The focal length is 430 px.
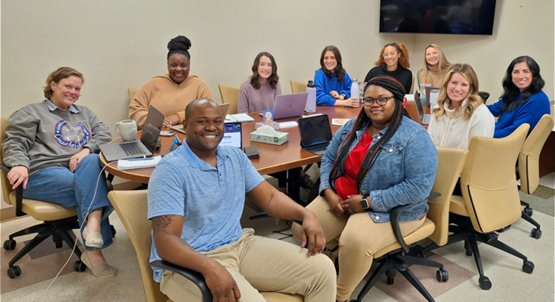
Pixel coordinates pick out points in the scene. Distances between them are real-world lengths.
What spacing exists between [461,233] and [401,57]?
2.26 metres

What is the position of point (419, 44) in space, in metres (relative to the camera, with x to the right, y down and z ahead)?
(1.92, -1.44, 5.82)

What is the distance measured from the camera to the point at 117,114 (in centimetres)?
380

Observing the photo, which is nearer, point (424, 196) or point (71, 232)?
point (424, 196)

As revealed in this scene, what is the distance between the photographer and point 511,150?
2.32 metres

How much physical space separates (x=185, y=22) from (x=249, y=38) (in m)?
0.72

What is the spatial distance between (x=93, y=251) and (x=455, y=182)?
6.75 feet

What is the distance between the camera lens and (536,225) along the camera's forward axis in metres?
2.95

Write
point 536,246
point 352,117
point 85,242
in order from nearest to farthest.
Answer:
point 85,242 → point 536,246 → point 352,117

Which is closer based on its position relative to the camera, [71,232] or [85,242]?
[85,242]

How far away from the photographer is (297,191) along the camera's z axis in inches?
123

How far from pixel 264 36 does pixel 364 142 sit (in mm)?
2698

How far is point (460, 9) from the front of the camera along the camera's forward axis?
506 centimetres

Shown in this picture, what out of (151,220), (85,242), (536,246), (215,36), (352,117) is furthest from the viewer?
(215,36)

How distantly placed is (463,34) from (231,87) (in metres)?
2.97

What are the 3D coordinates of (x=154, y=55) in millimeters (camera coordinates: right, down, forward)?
(-1108, -858, 3885)

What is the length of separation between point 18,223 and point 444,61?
13.0 ft

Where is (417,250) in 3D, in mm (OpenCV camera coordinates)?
(848, 605, 2611)

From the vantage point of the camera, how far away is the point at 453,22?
5.17 metres

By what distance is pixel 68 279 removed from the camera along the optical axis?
8.30 feet

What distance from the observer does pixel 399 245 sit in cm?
209

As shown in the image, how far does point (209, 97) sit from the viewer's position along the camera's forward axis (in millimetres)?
3438

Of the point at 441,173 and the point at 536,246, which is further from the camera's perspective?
the point at 536,246
